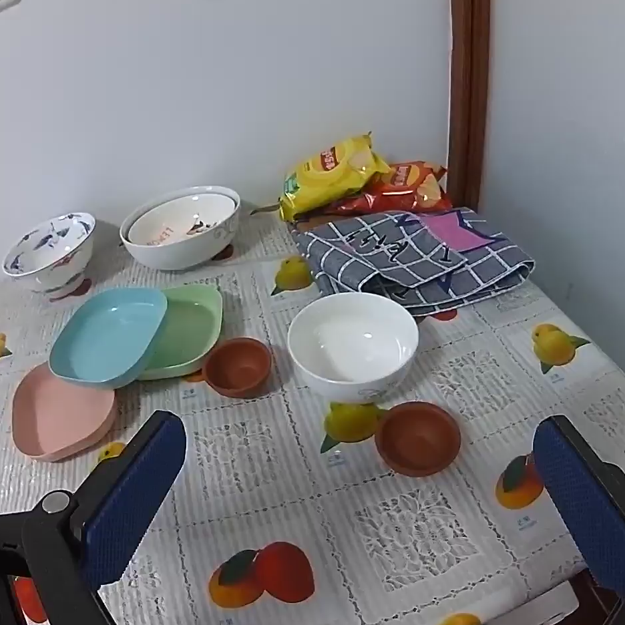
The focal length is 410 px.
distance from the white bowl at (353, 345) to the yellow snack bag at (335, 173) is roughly 11.7 in
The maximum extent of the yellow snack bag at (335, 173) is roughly 6.4 in.
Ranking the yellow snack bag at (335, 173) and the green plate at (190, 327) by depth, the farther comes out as the yellow snack bag.
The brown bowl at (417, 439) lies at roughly 13.3 in from the camera.
